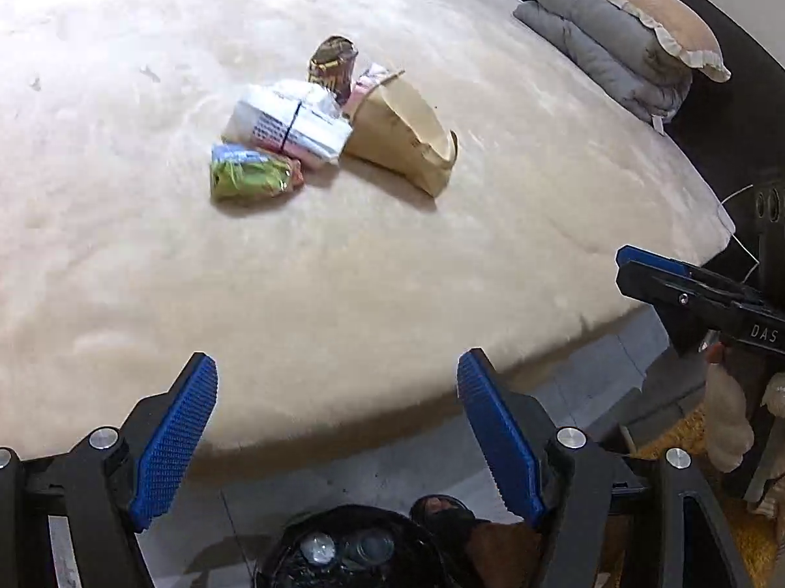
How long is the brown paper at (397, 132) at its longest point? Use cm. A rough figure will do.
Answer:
about 9 cm
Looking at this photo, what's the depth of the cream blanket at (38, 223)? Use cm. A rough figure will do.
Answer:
about 18 cm
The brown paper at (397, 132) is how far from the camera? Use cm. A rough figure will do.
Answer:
about 26 cm
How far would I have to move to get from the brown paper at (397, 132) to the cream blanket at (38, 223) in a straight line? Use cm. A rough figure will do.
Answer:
about 23 cm
